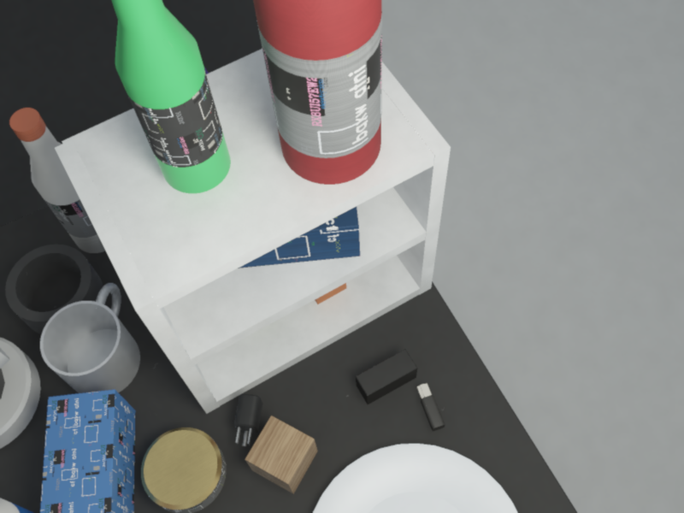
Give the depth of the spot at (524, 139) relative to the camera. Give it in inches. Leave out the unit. 84.6
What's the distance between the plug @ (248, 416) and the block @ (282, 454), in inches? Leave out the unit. 2.5
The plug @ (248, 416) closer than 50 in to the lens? Yep.
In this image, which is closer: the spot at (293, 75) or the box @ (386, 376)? spot at (293, 75)
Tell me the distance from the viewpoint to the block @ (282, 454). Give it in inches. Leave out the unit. 31.4
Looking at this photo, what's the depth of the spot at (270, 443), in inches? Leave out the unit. 31.7
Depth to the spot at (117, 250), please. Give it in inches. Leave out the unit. 25.4
